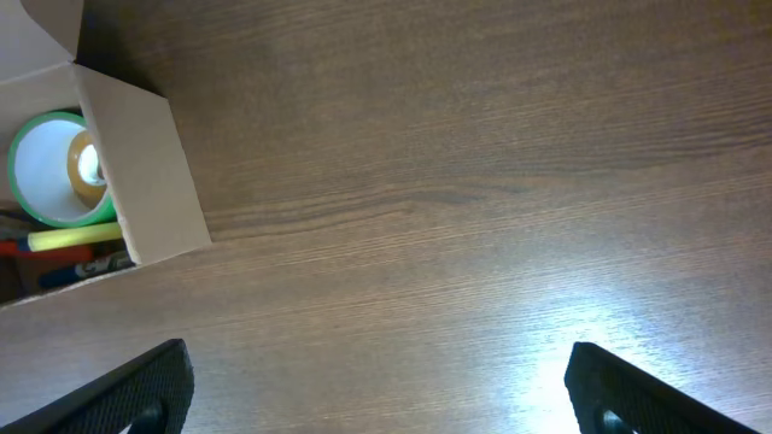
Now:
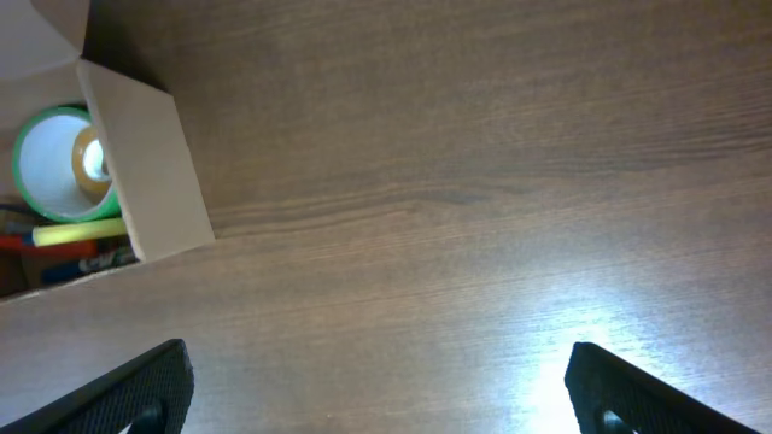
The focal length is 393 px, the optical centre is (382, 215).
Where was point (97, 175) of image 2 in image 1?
[92, 179]
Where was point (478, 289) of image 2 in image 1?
[475, 289]
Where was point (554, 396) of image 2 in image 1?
[552, 395]
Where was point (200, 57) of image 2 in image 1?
[195, 60]
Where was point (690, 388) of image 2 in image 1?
[688, 385]
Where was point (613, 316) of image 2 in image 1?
[610, 314]
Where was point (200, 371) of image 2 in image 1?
[199, 374]
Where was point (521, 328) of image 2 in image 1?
[519, 327]
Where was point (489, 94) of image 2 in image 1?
[483, 94]
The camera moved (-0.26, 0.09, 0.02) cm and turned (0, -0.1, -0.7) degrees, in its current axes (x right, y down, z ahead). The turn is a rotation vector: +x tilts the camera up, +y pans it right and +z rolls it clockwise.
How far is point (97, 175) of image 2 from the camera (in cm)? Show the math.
Match in image 1: (92, 179)
Lens distortion: small
Corrected for the turn = (92, 179) rotated by (0, 0.1, 0.7) degrees = (94, 176)
Disparity in x = 94 − 97 = -3 px, too small to triangulate
Depth by eye ≈ 34.4 cm
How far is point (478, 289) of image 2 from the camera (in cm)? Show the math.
Match in image 1: (475, 289)
Lens distortion: small
Corrected for the turn = (475, 289) rotated by (0, 0.1, 0.7) degrees = (475, 290)
Disparity in x = 475 − 478 = -3 px, too small to triangulate
Depth by eye ≈ 34.6 cm
